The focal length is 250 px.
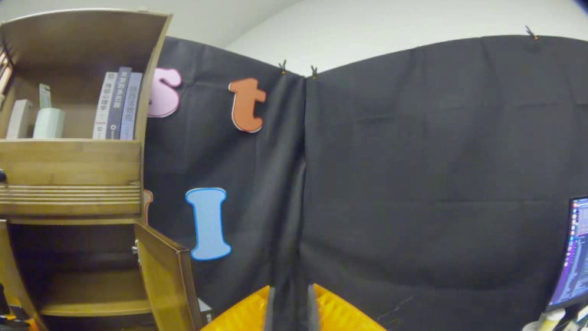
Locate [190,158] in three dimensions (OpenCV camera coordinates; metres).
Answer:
(-0.387, -0.033, 0.868)

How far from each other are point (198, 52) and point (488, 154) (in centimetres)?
132.5

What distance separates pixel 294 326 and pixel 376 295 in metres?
0.48

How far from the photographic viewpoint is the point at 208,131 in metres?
0.94

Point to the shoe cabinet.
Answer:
(42, 195)

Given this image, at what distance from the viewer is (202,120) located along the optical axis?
945 mm

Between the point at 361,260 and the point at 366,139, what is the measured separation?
1.724 feet

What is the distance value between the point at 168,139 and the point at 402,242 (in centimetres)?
92.8

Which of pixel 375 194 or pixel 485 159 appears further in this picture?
pixel 375 194

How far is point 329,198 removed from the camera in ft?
3.20

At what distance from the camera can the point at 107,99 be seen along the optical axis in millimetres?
542

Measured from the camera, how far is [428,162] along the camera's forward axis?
74.5 cm

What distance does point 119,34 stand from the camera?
20.37 inches

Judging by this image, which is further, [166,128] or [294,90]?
[294,90]

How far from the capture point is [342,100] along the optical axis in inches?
42.67

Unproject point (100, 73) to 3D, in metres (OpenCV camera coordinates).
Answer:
(-0.698, -0.405, 0.636)

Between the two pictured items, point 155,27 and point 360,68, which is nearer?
point 155,27

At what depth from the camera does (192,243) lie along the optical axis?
77.8cm
